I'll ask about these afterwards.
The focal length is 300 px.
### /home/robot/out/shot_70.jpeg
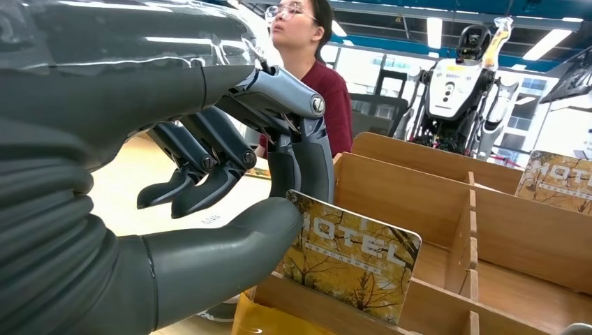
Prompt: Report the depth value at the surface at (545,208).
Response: Approx. 178 mm

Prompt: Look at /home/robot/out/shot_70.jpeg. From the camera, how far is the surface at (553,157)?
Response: Approx. 173 mm

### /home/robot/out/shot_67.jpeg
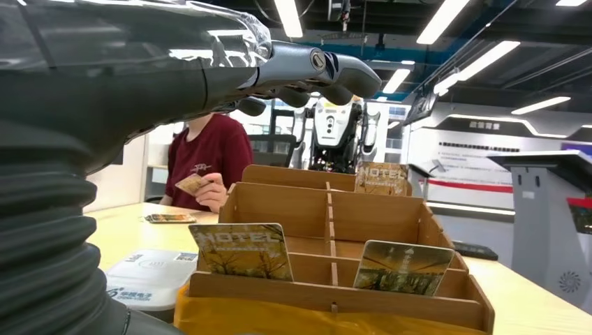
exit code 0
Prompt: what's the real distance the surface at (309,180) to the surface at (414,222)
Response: Approx. 113 mm

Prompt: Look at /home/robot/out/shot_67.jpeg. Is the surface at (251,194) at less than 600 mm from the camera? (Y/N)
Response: Y

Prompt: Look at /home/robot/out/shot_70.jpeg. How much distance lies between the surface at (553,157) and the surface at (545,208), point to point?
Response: Approx. 31 mm

